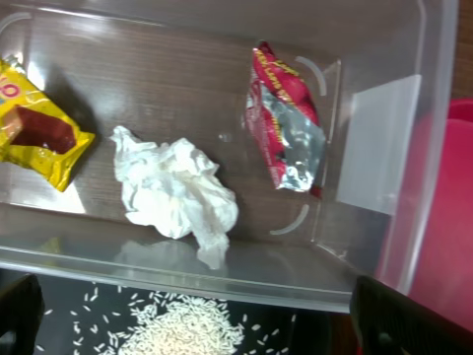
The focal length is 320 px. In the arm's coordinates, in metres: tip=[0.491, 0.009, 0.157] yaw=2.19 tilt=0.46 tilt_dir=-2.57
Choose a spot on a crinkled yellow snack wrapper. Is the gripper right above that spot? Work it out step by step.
Crinkled yellow snack wrapper: pixel (14, 126)
Spot straight below the gripper: (194, 228)
Error right in the image: about -0.120 m
Error up in the image: about 0.067 m
Image right, in the arm's axes = (cos(yaw), sin(yaw)) = (cos(2.19), sin(2.19)) = (-0.580, 0.814)
Image up, in the arm's axes = (-sin(yaw), cos(yaw)) = (-0.814, -0.580)
Move = error right * image right + error up * image up = -0.120 * (-0.580, 0.814) + 0.067 * (-0.814, -0.580) = (0.015, -0.137) m
New position = tip + move = (0.491, 0.009) + (0.015, -0.137) = (0.506, -0.128) m
Distance to move = sqrt(0.015^2 + (-0.137)^2) = 0.138 m
Lined up (within 0.02 m)? 0.138 >= 0.02, so no
